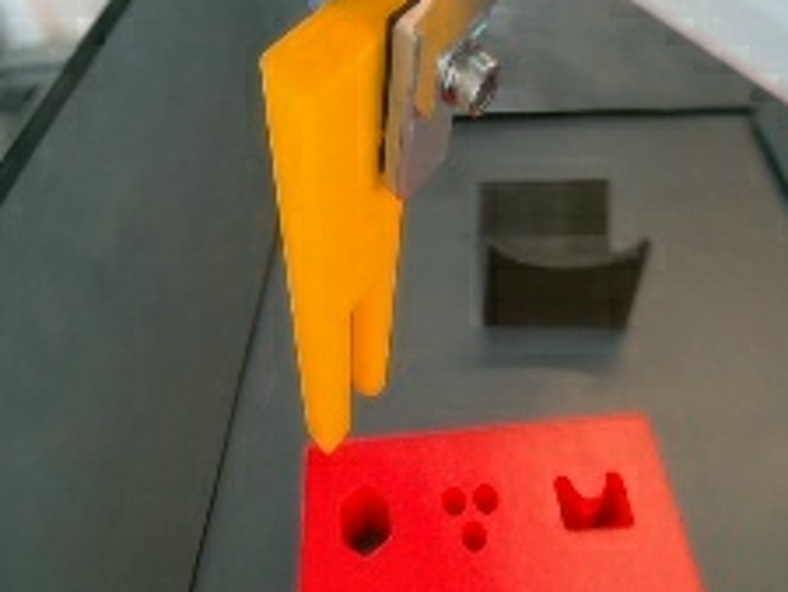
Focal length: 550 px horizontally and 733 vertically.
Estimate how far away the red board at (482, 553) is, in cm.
32.3
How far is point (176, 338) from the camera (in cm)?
44.3
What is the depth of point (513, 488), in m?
0.347
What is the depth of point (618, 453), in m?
0.350
